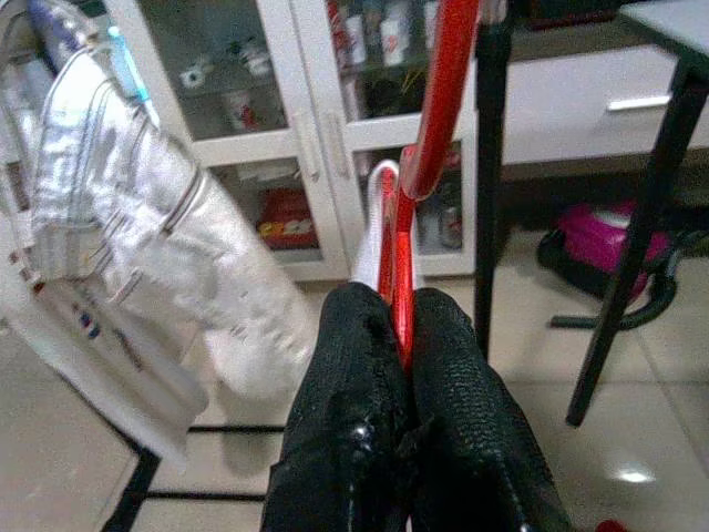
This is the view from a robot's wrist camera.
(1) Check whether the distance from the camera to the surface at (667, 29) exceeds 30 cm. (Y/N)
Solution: Y
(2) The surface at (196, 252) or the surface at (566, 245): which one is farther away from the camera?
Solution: the surface at (566, 245)
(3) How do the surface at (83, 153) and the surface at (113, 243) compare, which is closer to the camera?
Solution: Going with the surface at (83, 153).
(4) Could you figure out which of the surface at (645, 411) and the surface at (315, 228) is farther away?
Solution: I'd go with the surface at (315, 228).
